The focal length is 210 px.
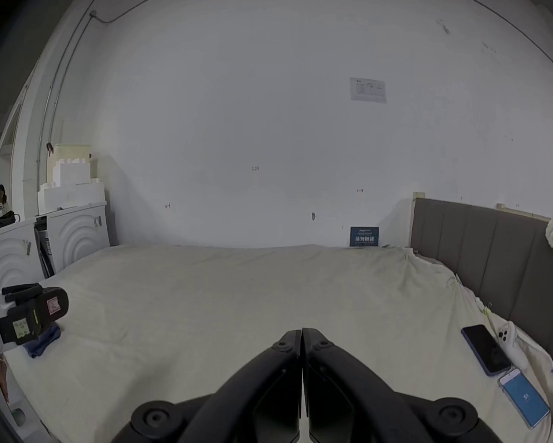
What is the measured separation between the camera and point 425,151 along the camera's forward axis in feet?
3.315

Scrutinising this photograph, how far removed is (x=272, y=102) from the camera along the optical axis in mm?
1124

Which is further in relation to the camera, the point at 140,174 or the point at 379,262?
the point at 140,174

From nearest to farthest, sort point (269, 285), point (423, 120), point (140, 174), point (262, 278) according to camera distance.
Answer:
point (269, 285), point (262, 278), point (423, 120), point (140, 174)

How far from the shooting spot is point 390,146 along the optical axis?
105.0 cm

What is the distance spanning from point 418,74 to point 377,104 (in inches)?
16.52

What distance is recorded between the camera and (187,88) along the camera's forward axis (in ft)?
3.900

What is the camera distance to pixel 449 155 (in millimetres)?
977

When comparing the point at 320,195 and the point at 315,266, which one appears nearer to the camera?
the point at 315,266

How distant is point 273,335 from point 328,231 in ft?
2.753

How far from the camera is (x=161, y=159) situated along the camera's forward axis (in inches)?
50.94

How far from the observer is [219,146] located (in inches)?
47.88

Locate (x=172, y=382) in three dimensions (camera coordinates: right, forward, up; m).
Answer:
(-0.215, 0.292, -0.298)

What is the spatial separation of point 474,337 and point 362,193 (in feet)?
3.106

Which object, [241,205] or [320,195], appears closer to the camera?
[320,195]

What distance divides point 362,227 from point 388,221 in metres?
0.168

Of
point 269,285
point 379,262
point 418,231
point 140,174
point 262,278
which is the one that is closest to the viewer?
point 269,285

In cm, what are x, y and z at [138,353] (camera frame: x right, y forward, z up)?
(-33.3, 35.4, -28.7)

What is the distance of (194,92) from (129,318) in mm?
1345

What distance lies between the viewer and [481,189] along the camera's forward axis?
3.128 feet

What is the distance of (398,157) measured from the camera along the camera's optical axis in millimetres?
1051

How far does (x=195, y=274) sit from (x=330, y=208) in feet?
2.610

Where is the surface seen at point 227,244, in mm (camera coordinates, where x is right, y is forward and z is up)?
(-309, 1297, -138)
